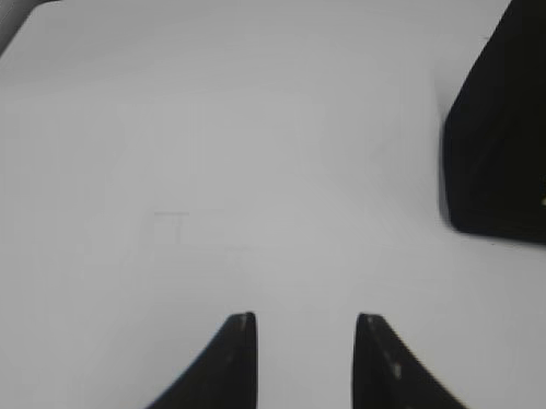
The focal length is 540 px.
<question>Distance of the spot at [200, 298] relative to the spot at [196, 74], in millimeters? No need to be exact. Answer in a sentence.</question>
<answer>The spot at [200, 298] lies at a distance from the spot at [196, 74] of about 252 millimeters.</answer>
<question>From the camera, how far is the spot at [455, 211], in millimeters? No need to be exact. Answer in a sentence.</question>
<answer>The image puts the spot at [455, 211] at a depth of 428 millimeters.</answer>
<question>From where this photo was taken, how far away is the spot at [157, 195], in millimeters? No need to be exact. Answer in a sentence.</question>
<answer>Measured from the camera, the spot at [157, 195] is 413 millimeters away.</answer>
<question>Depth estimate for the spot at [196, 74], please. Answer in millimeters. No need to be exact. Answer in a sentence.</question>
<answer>In camera coordinates, the spot at [196, 74] has a depth of 523 millimeters.</answer>
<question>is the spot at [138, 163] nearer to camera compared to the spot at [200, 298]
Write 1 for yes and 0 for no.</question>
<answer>0</answer>
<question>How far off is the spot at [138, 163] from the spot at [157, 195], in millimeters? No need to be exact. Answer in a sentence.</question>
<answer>The straight-line distance between the spot at [157, 195] and the spot at [138, 163] is 39 millimeters.</answer>
